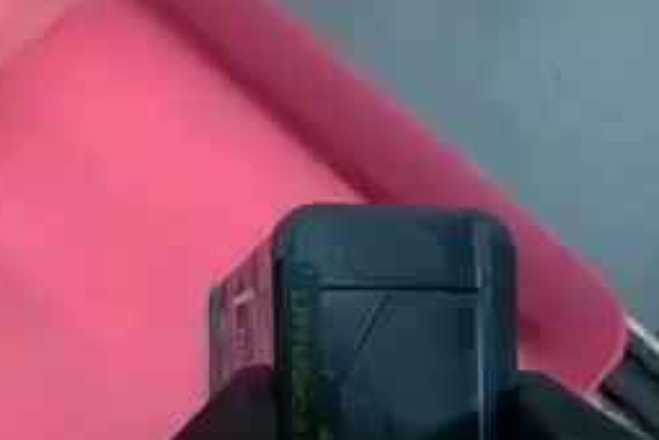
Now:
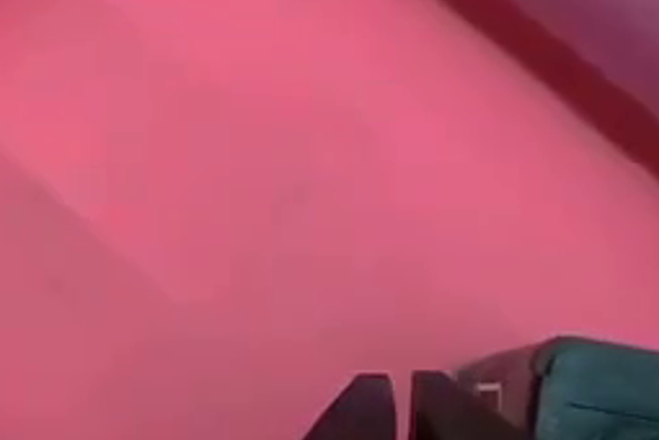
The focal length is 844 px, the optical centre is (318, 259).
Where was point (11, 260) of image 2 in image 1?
out of view
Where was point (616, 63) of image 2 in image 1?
[412, 193]
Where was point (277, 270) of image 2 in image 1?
[180, 331]
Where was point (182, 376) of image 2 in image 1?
[108, 404]
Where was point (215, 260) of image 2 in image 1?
[136, 322]
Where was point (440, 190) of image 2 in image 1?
hidden
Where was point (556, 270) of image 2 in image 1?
hidden
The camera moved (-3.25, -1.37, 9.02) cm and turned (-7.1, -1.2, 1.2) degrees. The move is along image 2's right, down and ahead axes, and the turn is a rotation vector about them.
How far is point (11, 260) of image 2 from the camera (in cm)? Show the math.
Same point in image 1: out of view, so can't triangulate
Estimated depth: about 21.4 cm
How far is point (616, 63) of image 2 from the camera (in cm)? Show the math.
Same point in image 1: (412, 193)
Lens distortion: small
Corrected for the turn = (412, 193) rotated by (7.1, 1.2, -1.2) degrees = (429, 84)
Disparity in x = 429 - 616 = -187 px
Pixels from centre = 429 - 318 = 111 px
Depth = (focal length * move right - pixels from centre * move ahead) / disparity = (844 * (-3.25) - 111 * 9.02) / (-187) = (-2743 - 1001.22) / (-187) = -3744.22 / (-187) = 20.0 cm
